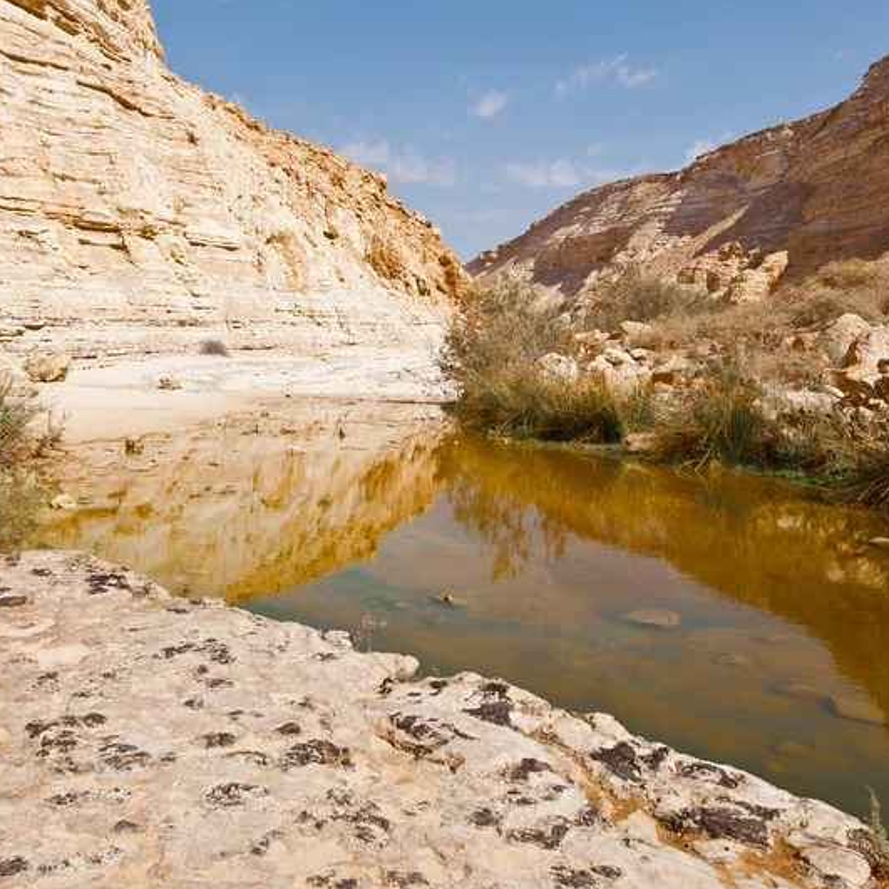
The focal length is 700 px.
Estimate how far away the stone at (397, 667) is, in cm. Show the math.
Endpoints: (369, 657), (419, 663)
True size ~ 19.7 cm
Size in the image = sqrt((419 - 369)**2 + (663 - 657)**2) = 50 px
Distance from the camera = focal length * true size / size in the image = 700 * 19.7 / 50 = 275.8 cm
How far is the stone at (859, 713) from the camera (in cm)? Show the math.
Endpoints: (829, 705), (883, 716)
True size ~ 22.3 cm
Size in the image = sqrt((883 - 829)**2 + (716 - 705)**2) = 55 px
Distance from the camera = focal length * true size / size in the image = 700 * 22.3 / 55 = 283.8 cm
